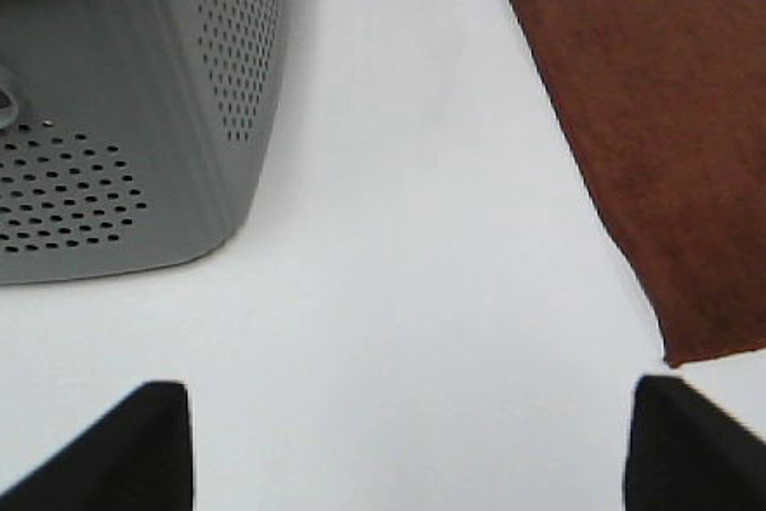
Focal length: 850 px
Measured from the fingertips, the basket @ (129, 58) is 28 centimeters away.
